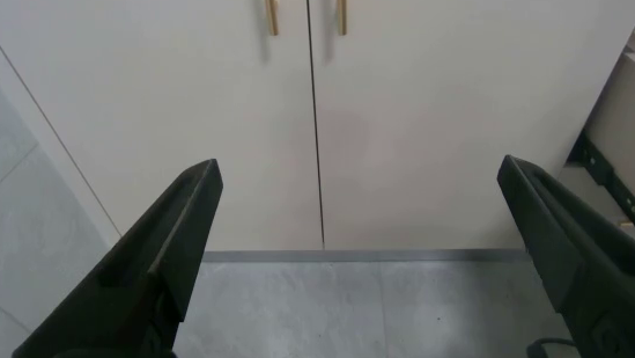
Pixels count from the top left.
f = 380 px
Input: Depth ordering question: the cabinet doors located at (429, 89) in front of pixel (449, 349) relative to the camera? True or false?
Output: true
Input: Pixel (611, 46) nearer to the lens than pixel (474, 299)? True or false?
Output: true
Input: Which one is deeper in the image, pixel (398, 126) or pixel (441, 30)?
Output: pixel (398, 126)
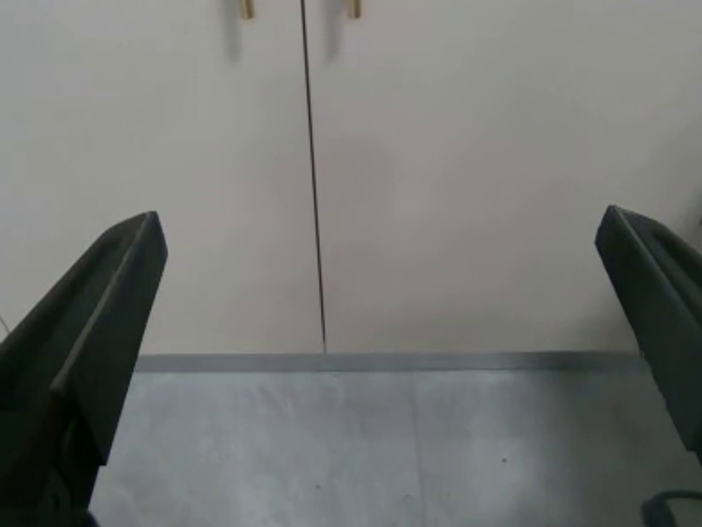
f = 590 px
Input: Depth ordering question: the cabinet doors located at (309, 103) in front of pixel (284, 444) relative to the camera? True or false?
Output: true
Input: Pixel (648, 518) nearer to the lens than pixel (484, 372)? True or false?
Output: true
Input: Which one is deeper in the image, pixel (381, 466) or pixel (109, 150)?
Output: pixel (381, 466)
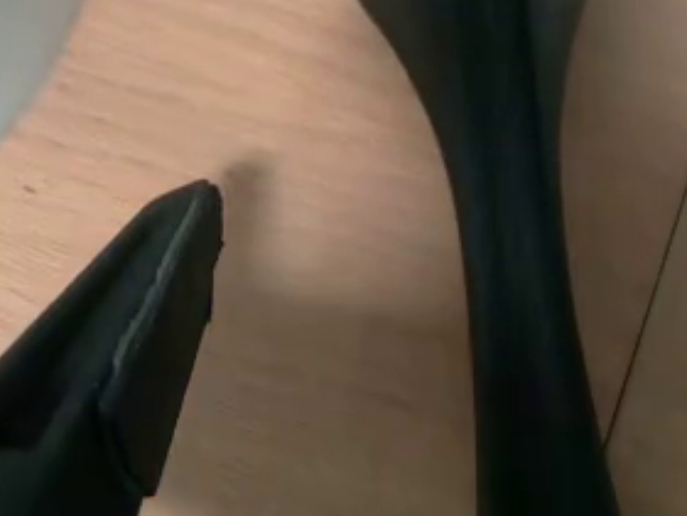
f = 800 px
Input: Pixel (8, 79) nearer to the lens than pixel (518, 146)? True or false?
Output: false
